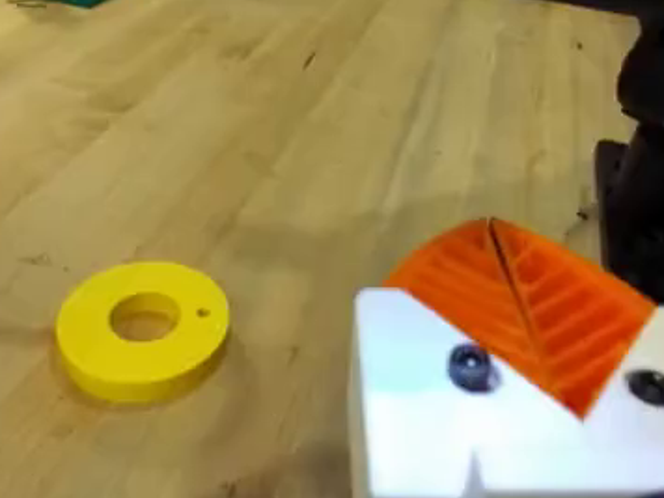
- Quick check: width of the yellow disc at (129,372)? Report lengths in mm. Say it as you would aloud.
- Eighty-five millimetres.
